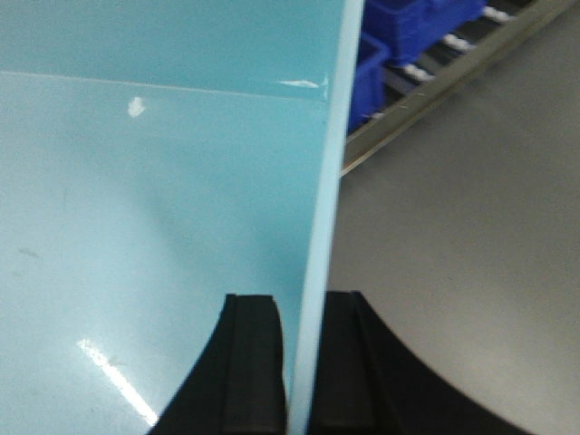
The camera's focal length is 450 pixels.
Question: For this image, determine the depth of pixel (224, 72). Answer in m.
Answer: The camera is 0.209 m from pixel (224, 72).

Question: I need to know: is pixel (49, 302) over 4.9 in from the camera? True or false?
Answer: True.

